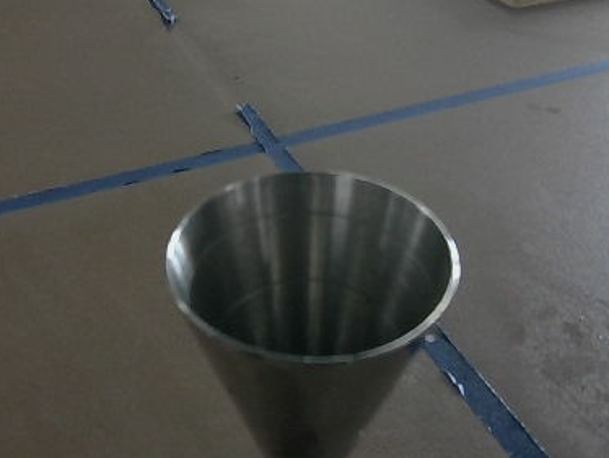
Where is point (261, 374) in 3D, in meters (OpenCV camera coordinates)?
(-0.008, 0.027, 0.140)

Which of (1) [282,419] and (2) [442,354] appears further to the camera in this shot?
(2) [442,354]

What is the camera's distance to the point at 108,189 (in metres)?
0.332

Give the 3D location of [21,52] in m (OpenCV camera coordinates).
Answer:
(-0.165, -0.103, 0.435)

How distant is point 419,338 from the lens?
0.466 feet

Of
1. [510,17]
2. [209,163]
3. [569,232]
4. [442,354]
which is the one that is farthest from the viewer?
[510,17]

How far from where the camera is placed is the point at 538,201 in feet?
1.091

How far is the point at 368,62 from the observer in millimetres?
434

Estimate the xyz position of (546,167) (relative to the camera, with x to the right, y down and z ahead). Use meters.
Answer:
(0.111, -0.029, 0.353)

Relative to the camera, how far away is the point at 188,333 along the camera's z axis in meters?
0.266

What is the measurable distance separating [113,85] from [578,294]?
0.260 meters

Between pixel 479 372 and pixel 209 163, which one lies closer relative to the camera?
pixel 479 372

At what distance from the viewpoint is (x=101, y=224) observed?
31.3 centimetres

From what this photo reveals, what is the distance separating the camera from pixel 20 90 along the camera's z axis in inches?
15.75

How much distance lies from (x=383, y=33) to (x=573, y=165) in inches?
6.39

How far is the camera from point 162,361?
0.841 feet

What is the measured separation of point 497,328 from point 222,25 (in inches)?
11.15

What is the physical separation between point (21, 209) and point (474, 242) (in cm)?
19.0

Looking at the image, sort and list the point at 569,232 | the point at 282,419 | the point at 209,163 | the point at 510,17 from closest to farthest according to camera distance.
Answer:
the point at 282,419 → the point at 569,232 → the point at 209,163 → the point at 510,17

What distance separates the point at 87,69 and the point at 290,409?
325 mm

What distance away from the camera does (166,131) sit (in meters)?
0.372

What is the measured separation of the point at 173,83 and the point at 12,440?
0.231 m

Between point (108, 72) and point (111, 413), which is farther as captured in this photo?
point (108, 72)
